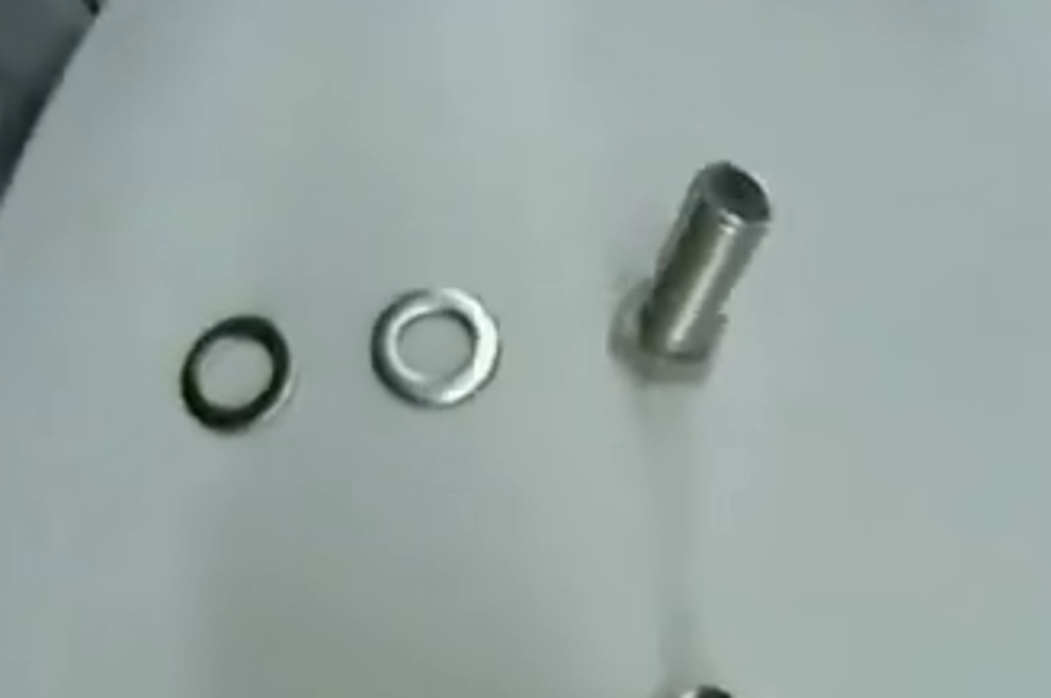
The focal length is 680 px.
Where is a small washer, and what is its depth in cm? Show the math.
Position in the image: (414, 385)
Edges: (373, 349), (498, 349)
Size in pixels = 498 − 373 = 125 px
Real size ≈ 3.5 cm
Depth = focal length × real size / size in pixels = 680 × 3.5 / 125 = 19.0 cm
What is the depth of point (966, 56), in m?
0.285
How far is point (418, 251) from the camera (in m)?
0.196
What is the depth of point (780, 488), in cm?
18.3
